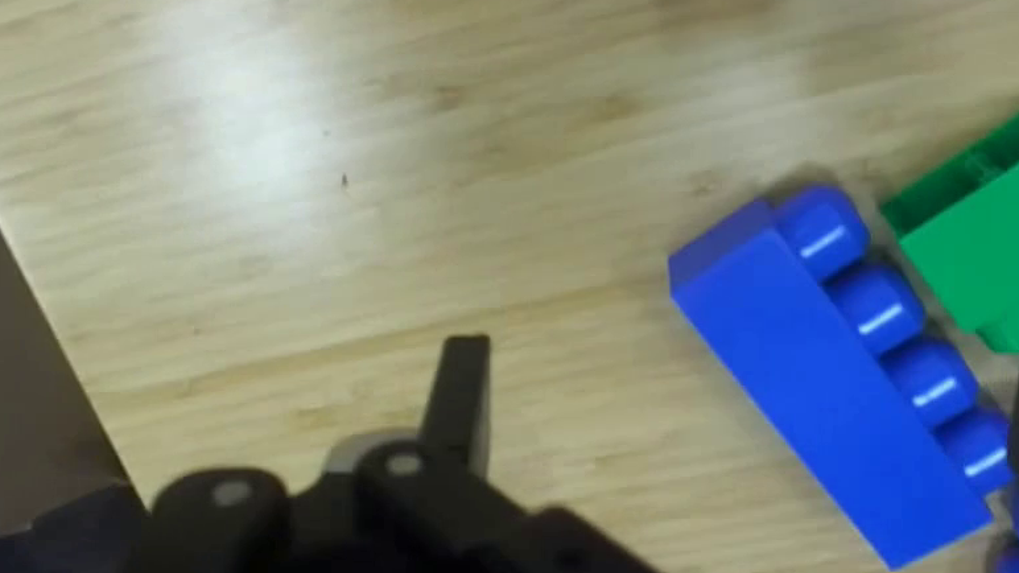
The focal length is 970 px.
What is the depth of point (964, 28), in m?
0.28
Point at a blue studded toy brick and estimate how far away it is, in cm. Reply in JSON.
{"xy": [804, 316], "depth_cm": 28.5}
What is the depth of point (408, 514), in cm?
10.6
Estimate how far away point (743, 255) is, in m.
0.28
